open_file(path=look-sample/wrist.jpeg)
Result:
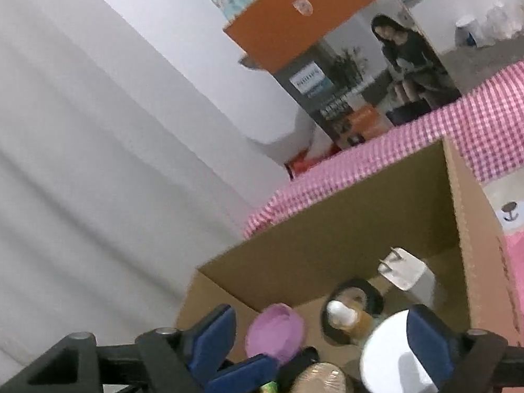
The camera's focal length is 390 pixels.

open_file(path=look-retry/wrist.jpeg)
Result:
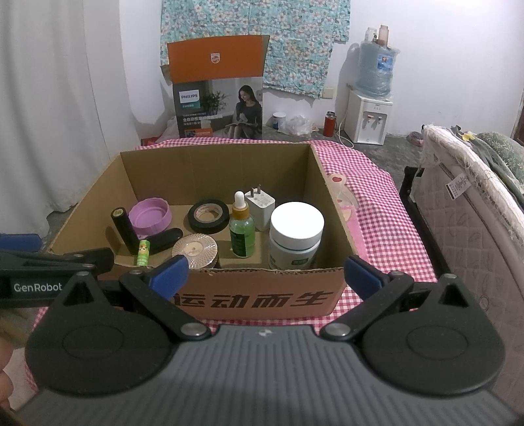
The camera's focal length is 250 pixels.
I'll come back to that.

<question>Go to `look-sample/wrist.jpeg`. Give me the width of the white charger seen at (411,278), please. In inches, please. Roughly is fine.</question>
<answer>approx. 1 inch</answer>
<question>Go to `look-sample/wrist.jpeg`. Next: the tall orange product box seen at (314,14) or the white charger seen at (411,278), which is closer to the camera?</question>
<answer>the white charger</answer>
